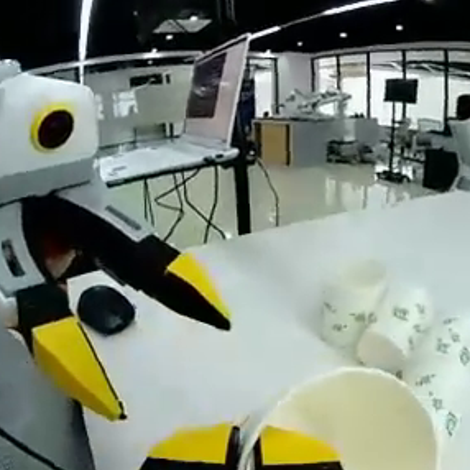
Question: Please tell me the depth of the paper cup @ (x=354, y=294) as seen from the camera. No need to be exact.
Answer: 33 centimeters

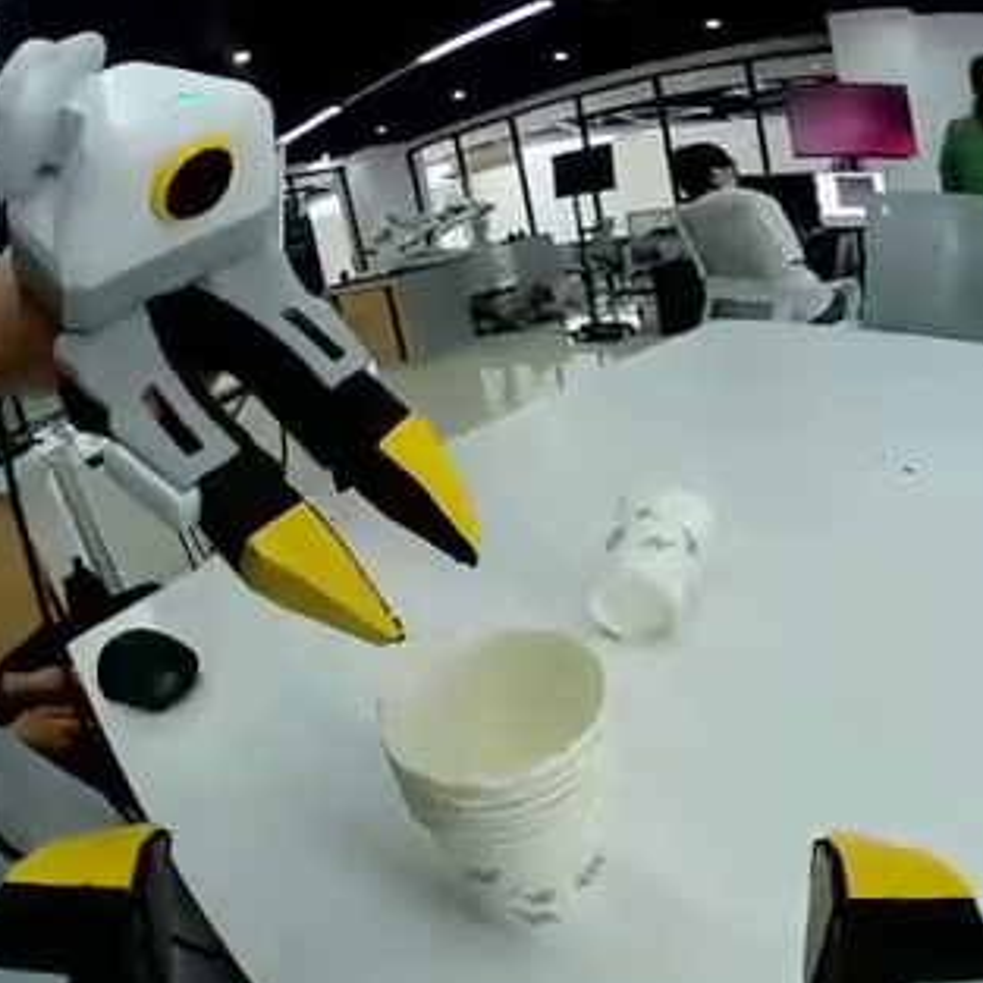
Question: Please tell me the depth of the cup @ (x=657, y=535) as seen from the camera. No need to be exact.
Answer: 38 centimeters

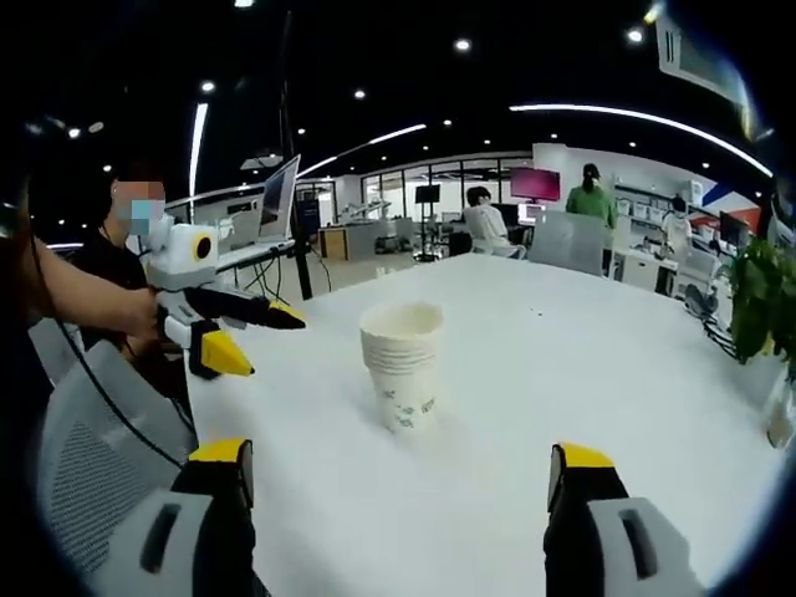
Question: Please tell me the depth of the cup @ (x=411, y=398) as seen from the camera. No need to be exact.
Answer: 23 centimeters

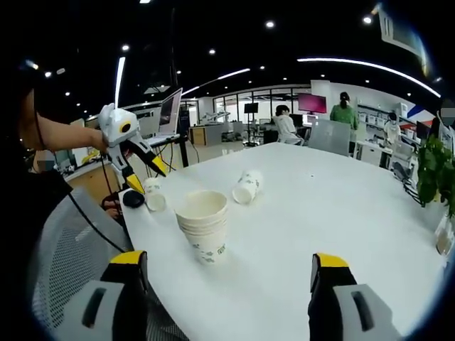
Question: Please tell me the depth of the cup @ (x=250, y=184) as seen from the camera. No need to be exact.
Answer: 37 centimeters

